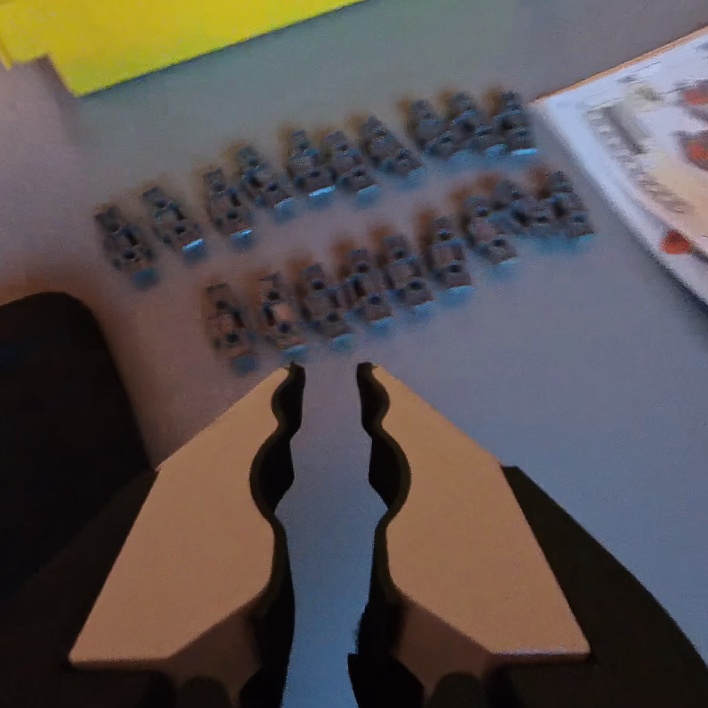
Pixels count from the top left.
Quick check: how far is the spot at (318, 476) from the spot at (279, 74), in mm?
206 millimetres
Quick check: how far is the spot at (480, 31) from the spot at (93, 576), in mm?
312 millimetres
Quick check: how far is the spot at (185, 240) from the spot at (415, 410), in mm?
156 millimetres
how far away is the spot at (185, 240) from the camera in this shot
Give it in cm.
22.5 centimetres
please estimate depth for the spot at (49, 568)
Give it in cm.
7.0 centimetres
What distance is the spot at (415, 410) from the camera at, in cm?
11.2 centimetres
